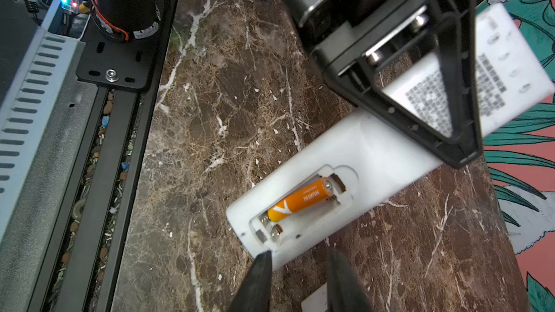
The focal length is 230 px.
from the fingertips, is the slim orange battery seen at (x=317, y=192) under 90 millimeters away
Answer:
yes
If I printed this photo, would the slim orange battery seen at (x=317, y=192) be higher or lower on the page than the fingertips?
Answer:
higher
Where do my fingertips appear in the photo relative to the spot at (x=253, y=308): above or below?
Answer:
above
